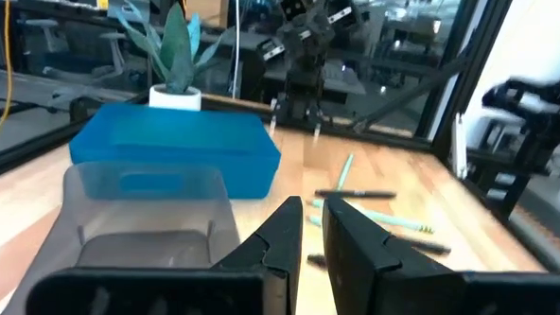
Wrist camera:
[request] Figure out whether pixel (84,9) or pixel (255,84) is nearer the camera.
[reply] Pixel (255,84).
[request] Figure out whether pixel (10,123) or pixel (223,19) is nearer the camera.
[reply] Pixel (223,19).
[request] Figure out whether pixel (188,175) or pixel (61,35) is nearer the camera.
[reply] Pixel (188,175).
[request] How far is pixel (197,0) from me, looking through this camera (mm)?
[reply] 1183 millimeters.
